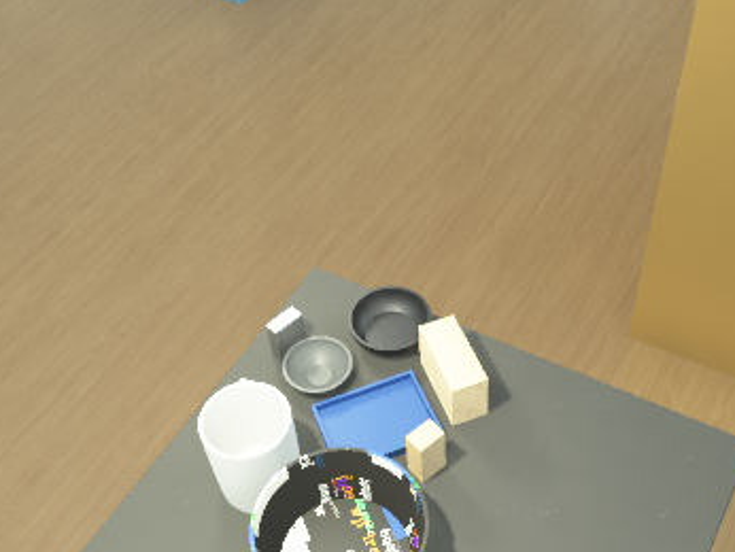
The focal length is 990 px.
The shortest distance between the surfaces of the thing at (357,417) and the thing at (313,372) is 0.9 cm.
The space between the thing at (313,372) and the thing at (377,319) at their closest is 1.4 cm.
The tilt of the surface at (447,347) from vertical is 89°.
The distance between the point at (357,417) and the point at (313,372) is 9.1 cm.
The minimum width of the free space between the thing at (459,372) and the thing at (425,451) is 4.3 cm.
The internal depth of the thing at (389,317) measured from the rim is 2.9 cm.
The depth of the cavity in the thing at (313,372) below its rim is 2.4 cm.
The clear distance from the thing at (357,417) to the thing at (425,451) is 0.9 cm.
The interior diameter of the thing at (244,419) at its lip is 9.1 cm.
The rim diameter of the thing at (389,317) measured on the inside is 9.8 cm.
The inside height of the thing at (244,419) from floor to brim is 11.9 cm.
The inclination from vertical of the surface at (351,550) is 90°.
